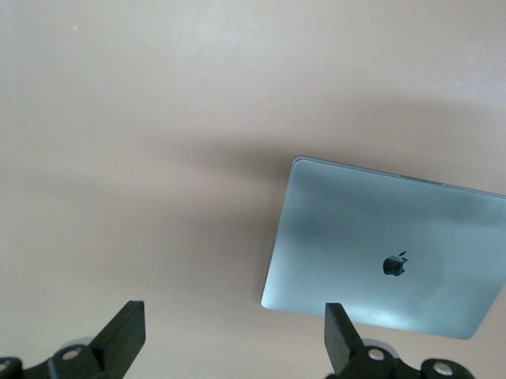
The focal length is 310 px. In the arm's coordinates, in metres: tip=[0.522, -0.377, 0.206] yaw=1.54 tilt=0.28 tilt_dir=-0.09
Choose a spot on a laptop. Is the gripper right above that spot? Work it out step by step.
Laptop: pixel (405, 250)
Going straight down, the gripper lands at: (248, 182)
Gap right in the picture ~ 0.192 m
Gap up in the picture ~ -0.089 m
Picture right, in the arm's axes = (cos(yaw), sin(yaw)) = (cos(1.54), sin(1.54)) = (0.031, 1.000)
Picture up, in the arm's axes = (-sin(yaw), cos(yaw)) = (-1.000, 0.031)
Move = gap right * picture right + gap up * picture up = 0.192 * (0.031, 1.000) + (-0.089) * (-1.000, 0.031) = (0.095, 0.189) m
Goal = tip + move = (0.522, -0.377) + (0.095, 0.189) = (0.617, -0.188) m
Length of the move = sqrt(0.095**2 + 0.189**2) = 0.212 m
Lined up (within 0.02 m)? 0.212 >= 0.02, so no
